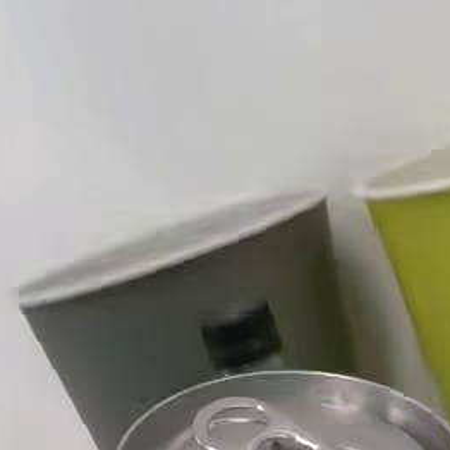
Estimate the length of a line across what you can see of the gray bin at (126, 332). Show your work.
Real span ~ 16.9 cm
Edge pixels: (59, 374), (334, 270)
Apparent span = sqrt((334 - 59)**2 + (374 - 270)**2) = 294 px
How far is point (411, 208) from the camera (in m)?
0.296
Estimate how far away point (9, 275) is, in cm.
56.7
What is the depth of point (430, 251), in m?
0.301
